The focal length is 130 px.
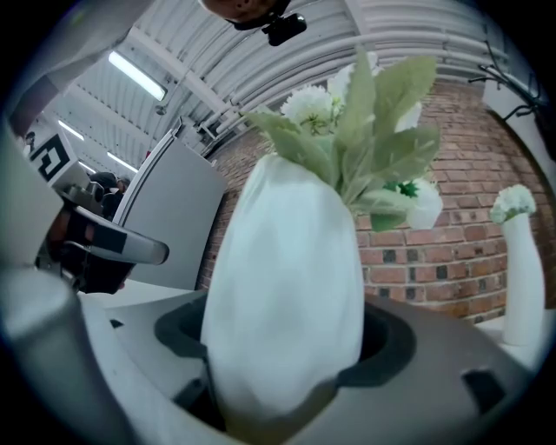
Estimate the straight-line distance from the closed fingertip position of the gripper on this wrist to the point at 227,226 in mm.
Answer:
805

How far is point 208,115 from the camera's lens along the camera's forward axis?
157.9 centimetres

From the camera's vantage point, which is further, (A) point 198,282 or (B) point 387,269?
(A) point 198,282

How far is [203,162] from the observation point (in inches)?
30.30

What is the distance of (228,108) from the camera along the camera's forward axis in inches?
47.49

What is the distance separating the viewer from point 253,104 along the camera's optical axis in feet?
3.770

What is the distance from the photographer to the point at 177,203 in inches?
25.04

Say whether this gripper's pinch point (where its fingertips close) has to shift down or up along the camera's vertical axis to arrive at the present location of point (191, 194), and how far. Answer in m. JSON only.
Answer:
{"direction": "up", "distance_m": 0.222}

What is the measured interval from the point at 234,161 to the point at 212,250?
3.049ft

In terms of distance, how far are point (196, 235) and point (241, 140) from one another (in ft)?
4.305

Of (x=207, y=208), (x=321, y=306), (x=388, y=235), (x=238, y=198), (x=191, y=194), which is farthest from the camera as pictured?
(x=238, y=198)

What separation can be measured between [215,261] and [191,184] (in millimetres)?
502

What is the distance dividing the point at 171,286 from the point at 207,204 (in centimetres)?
54.6

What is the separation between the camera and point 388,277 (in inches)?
12.11

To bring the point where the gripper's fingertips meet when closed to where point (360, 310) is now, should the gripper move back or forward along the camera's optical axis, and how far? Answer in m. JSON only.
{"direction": "back", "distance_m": 0.052}

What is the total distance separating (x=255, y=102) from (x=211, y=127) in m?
0.820

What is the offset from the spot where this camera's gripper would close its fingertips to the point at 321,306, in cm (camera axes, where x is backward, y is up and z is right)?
(5.5, 1.5, 2.6)

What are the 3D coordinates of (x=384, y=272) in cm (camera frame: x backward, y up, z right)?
(-32.1, -15.5, 32.2)

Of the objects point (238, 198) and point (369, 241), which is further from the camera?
point (238, 198)

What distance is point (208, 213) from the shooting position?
80.5cm

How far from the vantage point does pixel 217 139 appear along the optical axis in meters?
1.663

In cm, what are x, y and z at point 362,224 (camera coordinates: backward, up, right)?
(-41.6, -1.0, 29.5)

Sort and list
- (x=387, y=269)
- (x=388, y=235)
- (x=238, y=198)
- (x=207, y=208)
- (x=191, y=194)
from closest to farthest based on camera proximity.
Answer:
1. (x=387, y=269)
2. (x=388, y=235)
3. (x=191, y=194)
4. (x=207, y=208)
5. (x=238, y=198)

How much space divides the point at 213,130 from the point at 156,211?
1.649 metres

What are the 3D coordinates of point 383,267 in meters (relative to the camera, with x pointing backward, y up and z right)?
(-0.328, -0.140, 0.322)

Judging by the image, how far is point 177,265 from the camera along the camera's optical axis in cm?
61.8

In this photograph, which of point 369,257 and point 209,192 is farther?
point 209,192
